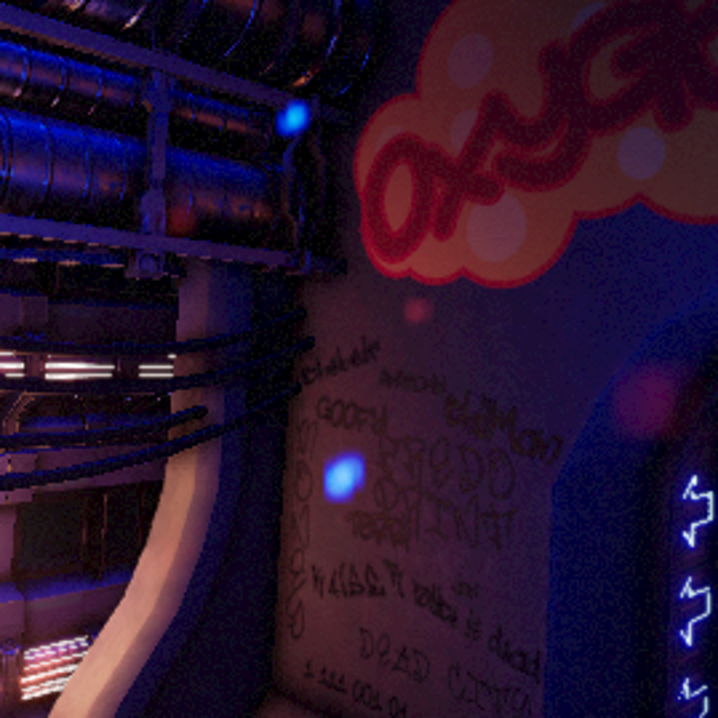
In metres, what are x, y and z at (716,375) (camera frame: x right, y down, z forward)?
(4.64, 0.14, 11.48)

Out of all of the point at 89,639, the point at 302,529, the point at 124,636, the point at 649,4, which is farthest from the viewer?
the point at 89,639

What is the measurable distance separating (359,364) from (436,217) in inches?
94.3

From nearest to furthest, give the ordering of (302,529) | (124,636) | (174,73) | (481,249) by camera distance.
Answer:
1. (174,73)
2. (481,249)
3. (124,636)
4. (302,529)

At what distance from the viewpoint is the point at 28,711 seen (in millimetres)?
14285

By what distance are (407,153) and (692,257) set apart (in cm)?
423

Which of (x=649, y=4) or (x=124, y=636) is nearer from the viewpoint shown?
(x=649, y=4)

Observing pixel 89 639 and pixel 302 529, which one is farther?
pixel 89 639

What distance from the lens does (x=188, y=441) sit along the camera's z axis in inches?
455

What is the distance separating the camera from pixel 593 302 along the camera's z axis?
9.83m

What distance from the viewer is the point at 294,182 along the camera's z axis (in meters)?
11.8

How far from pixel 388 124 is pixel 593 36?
317 cm

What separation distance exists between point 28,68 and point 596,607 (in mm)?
9494

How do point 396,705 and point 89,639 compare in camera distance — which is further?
point 89,639

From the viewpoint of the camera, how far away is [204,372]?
1197 cm

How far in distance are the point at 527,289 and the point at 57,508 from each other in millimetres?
9008

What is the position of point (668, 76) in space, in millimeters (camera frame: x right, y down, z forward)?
(3359, -3116, 9210)

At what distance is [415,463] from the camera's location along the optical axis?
11570 millimetres

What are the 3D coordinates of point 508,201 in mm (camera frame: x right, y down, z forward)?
(1843, -2002, 10577)

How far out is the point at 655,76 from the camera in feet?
30.5

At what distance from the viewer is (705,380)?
11578 millimetres

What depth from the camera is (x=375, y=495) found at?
12.0 meters

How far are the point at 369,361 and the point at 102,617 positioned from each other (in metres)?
6.73
